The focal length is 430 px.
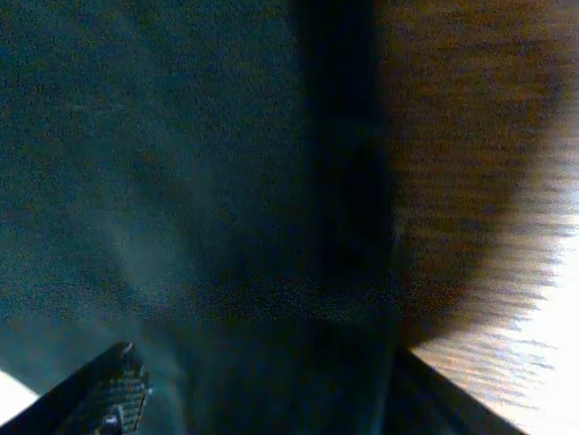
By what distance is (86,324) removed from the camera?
5.47 inches

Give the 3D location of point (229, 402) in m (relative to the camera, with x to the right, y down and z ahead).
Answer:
(-0.017, 0.053, 0.124)

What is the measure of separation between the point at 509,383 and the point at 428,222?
1.59 inches

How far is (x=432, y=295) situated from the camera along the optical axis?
8.6cm

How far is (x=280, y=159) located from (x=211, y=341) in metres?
0.059

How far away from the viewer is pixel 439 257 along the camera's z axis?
0.264ft

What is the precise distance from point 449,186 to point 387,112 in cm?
1.6

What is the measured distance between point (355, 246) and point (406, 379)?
2.5cm

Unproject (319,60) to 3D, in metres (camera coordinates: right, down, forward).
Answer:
(0.005, -0.025, 0.068)

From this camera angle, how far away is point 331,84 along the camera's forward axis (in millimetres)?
70

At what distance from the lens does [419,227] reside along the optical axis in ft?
0.258

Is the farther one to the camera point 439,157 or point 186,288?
point 186,288

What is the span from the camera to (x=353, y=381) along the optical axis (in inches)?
3.96

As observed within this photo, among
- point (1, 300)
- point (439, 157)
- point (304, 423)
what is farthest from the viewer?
point (1, 300)

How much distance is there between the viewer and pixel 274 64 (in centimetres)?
7.1

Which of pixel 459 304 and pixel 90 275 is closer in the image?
pixel 459 304

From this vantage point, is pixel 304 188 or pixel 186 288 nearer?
pixel 304 188

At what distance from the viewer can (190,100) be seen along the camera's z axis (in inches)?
3.16

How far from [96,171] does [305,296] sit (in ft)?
0.188

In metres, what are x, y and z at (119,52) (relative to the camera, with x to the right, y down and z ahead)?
(-0.033, -0.032, 0.080)

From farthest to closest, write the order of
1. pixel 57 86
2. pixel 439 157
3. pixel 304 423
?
1. pixel 304 423
2. pixel 57 86
3. pixel 439 157

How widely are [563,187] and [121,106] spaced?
0.265 ft

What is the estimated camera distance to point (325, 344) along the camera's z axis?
0.100m
